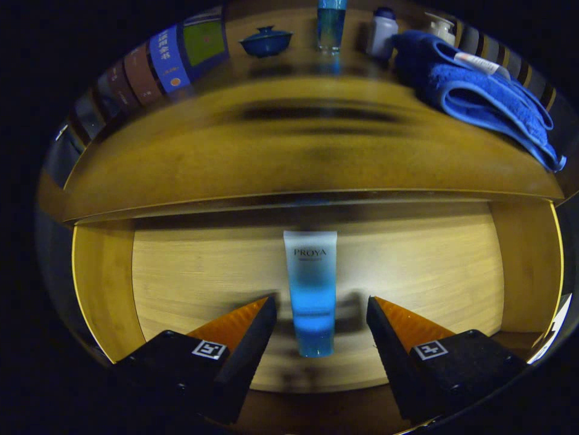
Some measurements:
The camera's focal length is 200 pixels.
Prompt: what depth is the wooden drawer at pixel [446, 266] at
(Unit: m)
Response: 0.152 meters

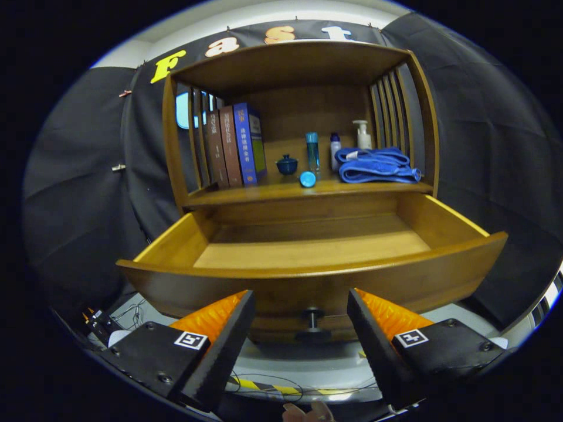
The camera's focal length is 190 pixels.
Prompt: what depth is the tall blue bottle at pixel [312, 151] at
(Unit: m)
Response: 0.558 meters

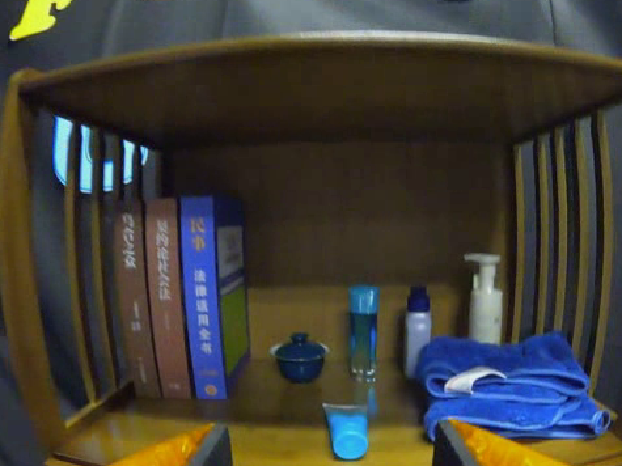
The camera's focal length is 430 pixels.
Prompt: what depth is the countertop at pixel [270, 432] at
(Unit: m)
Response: 0.385 meters

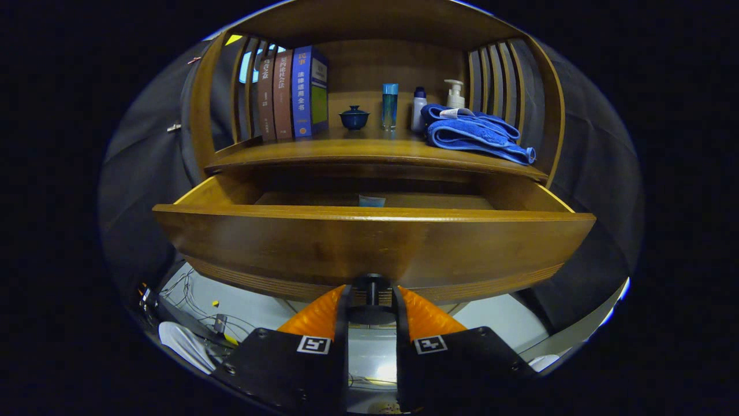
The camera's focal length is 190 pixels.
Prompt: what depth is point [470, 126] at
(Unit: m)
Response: 0.235 meters

